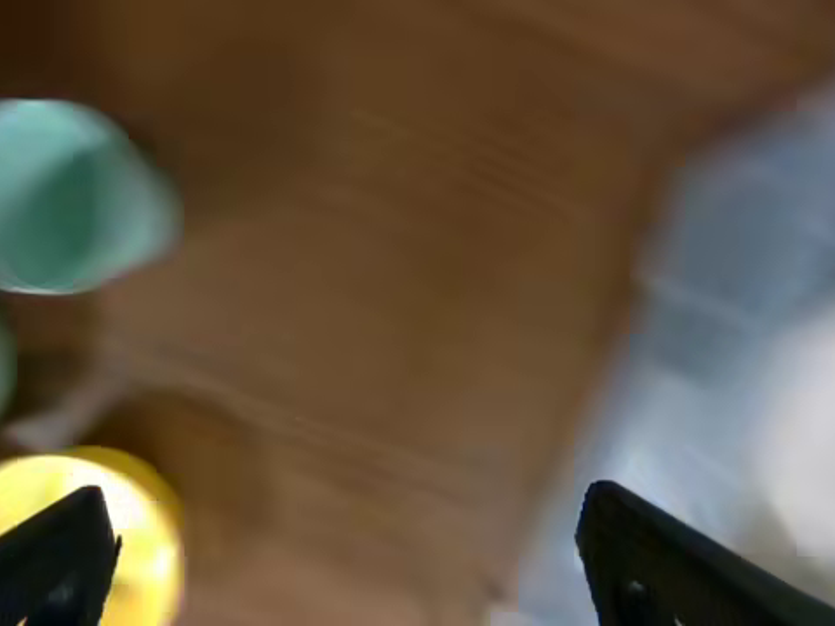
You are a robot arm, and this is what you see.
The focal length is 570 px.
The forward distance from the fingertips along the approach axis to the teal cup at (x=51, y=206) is 9.2 inches.
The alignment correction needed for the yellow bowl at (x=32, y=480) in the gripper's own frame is 7.2 inches to the left and 6.1 inches down.
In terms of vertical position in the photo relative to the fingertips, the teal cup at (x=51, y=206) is further up.
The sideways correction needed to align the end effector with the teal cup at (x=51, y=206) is 6.5 inches to the left.
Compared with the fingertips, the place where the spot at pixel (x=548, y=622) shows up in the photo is lower.
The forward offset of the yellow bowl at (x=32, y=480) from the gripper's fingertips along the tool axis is 6.9 inches.
